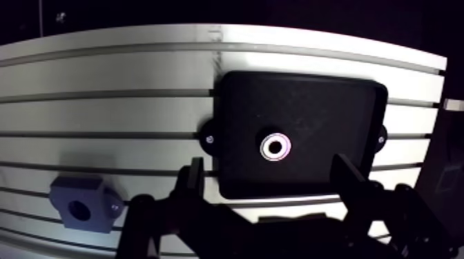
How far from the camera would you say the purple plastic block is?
31.4 centimetres
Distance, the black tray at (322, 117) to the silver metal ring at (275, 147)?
6.6 centimetres
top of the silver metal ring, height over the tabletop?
1.6 centimetres
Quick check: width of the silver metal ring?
3.6 centimetres
